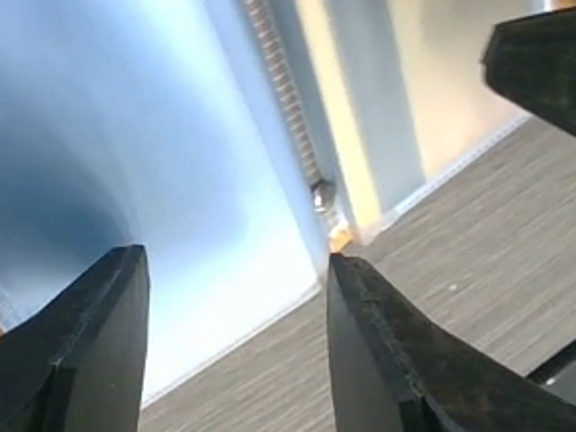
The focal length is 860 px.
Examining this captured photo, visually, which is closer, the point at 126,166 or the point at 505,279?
the point at 126,166

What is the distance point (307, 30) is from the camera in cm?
15.5

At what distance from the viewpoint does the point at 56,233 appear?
14.5 cm

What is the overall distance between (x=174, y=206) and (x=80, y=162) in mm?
21

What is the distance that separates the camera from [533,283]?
25.7 cm

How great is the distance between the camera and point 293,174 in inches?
6.75

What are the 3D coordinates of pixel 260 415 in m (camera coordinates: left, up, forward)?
(0.007, -0.048, 0.211)

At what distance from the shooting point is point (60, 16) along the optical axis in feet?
0.425

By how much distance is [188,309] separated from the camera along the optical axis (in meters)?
0.170

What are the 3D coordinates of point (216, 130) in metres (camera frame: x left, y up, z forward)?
(0.013, 0.016, 0.155)

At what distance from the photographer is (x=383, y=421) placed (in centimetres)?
8.6

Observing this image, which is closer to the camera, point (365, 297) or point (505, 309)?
point (365, 297)

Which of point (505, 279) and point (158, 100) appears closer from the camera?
point (158, 100)

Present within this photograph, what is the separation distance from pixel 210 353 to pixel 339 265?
0.054 meters

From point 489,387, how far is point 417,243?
0.130m

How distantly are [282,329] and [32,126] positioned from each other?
87mm

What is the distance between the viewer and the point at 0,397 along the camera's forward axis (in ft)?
0.273

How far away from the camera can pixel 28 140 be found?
135mm

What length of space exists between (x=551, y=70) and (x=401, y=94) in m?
0.036

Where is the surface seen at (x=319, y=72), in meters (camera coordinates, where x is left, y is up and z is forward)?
(-0.006, 0.027, 0.161)

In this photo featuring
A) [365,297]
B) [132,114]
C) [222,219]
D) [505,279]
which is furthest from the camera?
[505,279]

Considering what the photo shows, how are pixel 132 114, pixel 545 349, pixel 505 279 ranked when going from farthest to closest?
1. pixel 545 349
2. pixel 505 279
3. pixel 132 114

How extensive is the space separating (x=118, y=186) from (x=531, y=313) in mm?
158
